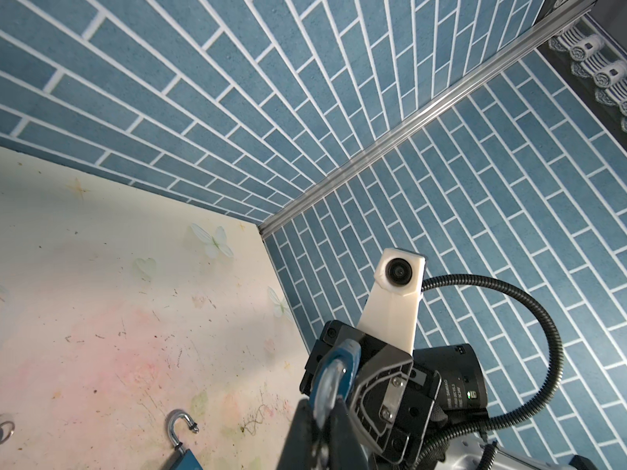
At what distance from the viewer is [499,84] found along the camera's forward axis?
0.670 meters

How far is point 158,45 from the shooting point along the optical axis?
13.40 inches

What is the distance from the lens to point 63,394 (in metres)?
0.266

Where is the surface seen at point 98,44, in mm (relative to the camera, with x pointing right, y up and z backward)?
(-237, 196, -315)

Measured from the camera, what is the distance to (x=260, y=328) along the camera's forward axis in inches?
23.25

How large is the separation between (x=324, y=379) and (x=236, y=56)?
1.398 feet

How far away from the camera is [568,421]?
0.527 m

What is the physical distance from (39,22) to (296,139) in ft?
1.288

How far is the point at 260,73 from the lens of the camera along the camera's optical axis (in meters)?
0.431

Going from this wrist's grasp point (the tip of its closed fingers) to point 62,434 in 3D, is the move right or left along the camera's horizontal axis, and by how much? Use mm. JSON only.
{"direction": "left", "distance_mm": 249}

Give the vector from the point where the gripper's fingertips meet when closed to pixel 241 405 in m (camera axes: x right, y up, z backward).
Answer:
(-0.126, -0.219, -0.350)

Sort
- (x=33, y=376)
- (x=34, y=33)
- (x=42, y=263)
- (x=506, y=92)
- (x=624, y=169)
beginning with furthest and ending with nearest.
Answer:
(x=506, y=92)
(x=624, y=169)
(x=42, y=263)
(x=34, y=33)
(x=33, y=376)

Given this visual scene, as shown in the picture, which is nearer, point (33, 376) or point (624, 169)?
point (33, 376)

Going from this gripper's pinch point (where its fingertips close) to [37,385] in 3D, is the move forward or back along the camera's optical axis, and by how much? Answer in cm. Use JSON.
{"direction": "forward", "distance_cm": 16.6}

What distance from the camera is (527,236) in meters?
0.602

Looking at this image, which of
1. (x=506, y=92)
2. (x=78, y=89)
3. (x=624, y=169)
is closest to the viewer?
(x=78, y=89)

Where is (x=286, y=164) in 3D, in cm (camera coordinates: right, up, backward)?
(-6.6, 15.7, -66.2)

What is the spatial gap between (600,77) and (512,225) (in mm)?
337

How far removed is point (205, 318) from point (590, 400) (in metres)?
0.804

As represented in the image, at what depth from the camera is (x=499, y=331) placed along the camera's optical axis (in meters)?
0.598

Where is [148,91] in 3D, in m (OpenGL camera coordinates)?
(-0.223, 0.180, -0.378)

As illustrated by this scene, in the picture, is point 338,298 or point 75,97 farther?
point 338,298

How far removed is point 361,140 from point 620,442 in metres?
0.832

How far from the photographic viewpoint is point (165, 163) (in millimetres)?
494

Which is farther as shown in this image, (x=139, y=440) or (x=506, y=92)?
(x=506, y=92)

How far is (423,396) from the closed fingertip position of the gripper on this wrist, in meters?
0.119

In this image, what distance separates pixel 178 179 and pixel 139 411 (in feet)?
1.257
